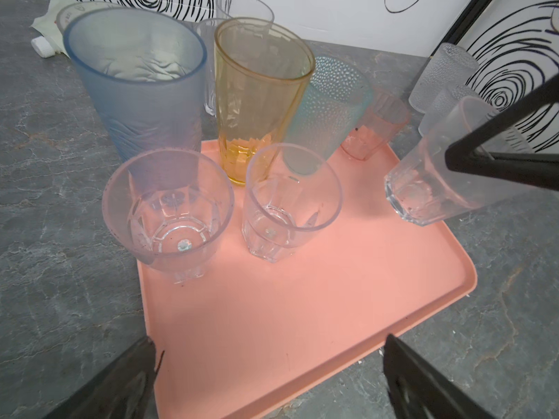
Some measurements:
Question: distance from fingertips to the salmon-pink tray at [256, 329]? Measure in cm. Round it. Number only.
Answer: 14

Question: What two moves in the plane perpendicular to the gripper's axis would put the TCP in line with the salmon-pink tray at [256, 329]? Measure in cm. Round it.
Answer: 1 to the left, then 10 down

